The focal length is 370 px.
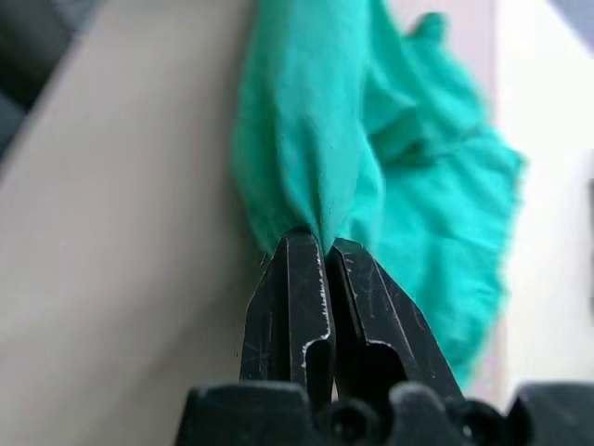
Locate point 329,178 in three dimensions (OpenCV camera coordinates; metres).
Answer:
(0.009, -0.011, 0.091)

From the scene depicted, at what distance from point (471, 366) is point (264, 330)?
0.195 m

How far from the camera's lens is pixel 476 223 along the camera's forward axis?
25.0 centimetres

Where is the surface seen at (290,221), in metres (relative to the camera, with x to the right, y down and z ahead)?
(-0.001, 0.000, 0.097)

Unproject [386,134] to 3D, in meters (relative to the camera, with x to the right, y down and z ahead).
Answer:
(0.052, -0.050, 0.209)

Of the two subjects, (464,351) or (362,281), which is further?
(464,351)

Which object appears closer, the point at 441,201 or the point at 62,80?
the point at 62,80

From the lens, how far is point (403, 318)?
6.4 cm

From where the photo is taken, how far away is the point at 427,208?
0.226 meters

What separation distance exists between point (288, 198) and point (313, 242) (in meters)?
0.019

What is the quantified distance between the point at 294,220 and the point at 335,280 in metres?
0.024

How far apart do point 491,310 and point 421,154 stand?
108 mm

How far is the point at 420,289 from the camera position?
206 millimetres

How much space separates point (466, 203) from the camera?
0.818 feet

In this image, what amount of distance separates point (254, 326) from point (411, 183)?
0.614 ft

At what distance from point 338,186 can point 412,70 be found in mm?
166

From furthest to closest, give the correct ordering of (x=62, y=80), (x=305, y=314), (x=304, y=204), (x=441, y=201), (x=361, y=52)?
(x=441, y=201), (x=62, y=80), (x=361, y=52), (x=304, y=204), (x=305, y=314)

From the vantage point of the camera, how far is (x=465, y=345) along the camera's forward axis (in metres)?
0.206

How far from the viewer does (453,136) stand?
0.758ft

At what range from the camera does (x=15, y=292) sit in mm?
146

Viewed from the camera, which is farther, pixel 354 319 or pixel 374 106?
pixel 374 106

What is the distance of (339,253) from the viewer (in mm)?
78

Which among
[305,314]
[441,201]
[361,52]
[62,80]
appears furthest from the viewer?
[441,201]
